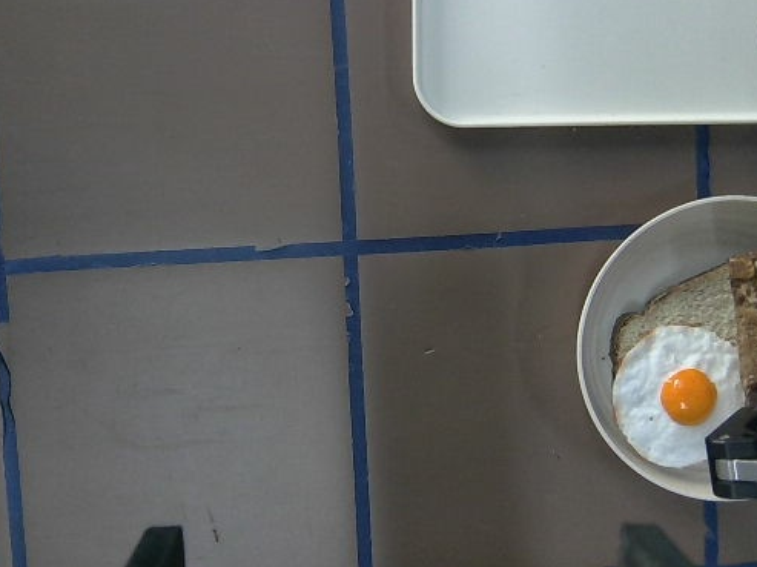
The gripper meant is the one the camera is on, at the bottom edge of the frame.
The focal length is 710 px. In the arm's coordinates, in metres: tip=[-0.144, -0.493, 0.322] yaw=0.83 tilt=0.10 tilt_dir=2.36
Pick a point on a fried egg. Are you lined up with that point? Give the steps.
Fried egg: at (676, 386)
Where the gripper would land: (361, 367)
Offset right in the image ≈ 0.201 m
Offset up in the image ≈ -0.011 m
Image right, in the arm's axes = (cos(yaw), sin(yaw)) = (cos(0.83), sin(0.83)) = (0.675, 0.738)
Image up, in the arm's axes = (-sin(yaw), cos(yaw)) = (-0.738, 0.675)
Move = offset right · image right + offset up · image up = 0.201 · (0.675, 0.738) + (-0.011) · (-0.738, 0.675) = (0.144, 0.141) m
Target = tip + move = (-0.144, -0.493) + (0.144, 0.141) = (0.000, -0.352) m
Length of the move = √(0.144² + 0.141²) = 0.202 m
Lined up (within 0.02 m)? 0.202 ≥ 0.02, so no
